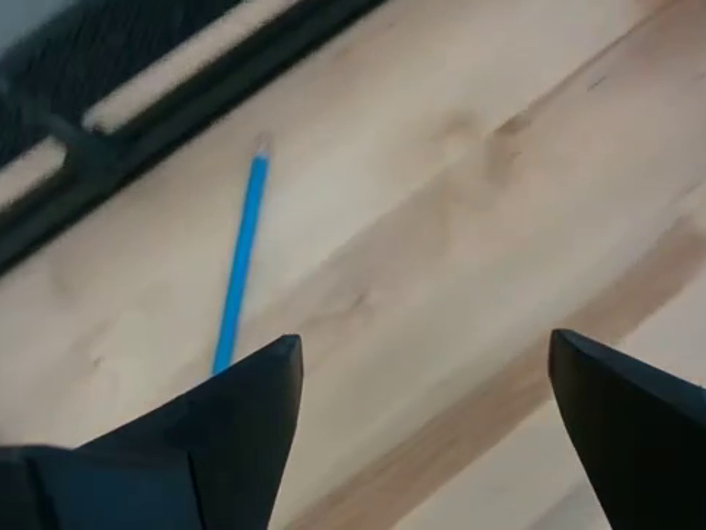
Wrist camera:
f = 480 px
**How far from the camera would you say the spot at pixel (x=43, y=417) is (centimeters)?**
~25.0 centimeters.

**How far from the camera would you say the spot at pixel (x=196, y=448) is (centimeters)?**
~6.1 centimeters.

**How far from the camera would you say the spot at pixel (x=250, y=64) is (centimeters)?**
~25.2 centimeters.

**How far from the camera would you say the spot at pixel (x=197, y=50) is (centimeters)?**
~25.4 centimeters.

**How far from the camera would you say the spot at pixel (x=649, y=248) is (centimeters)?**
~25.3 centimeters.

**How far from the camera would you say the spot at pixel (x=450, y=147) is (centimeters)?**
~26.0 centimeters.

